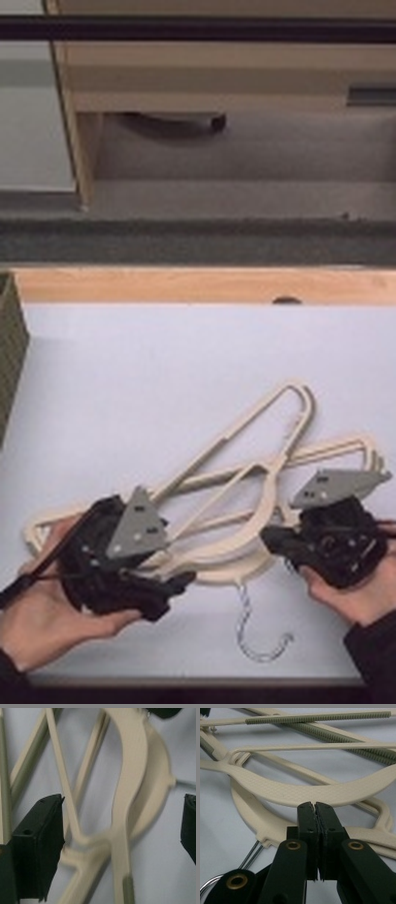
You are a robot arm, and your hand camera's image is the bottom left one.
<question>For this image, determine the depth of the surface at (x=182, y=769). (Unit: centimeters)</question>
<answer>The depth is 18.1 cm.</answer>
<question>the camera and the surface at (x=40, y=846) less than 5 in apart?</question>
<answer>Yes</answer>
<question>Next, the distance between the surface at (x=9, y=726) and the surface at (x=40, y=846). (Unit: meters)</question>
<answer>Roughly 0.190 m.</answer>
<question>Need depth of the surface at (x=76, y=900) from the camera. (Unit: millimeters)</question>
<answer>150 mm, roughly.</answer>
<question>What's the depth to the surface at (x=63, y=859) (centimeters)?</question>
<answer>I'd say 16.2 cm.</answer>
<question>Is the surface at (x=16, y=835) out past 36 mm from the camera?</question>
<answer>Yes</answer>
